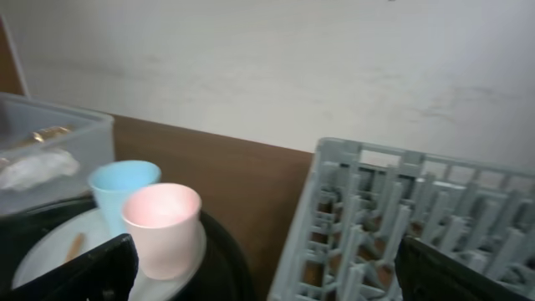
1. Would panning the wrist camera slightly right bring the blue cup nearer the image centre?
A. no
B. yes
A
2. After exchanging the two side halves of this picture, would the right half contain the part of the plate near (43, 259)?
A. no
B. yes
B
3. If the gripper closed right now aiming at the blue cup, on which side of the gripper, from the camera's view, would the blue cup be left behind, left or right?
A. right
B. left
B
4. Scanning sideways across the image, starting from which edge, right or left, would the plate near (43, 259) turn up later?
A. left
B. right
B
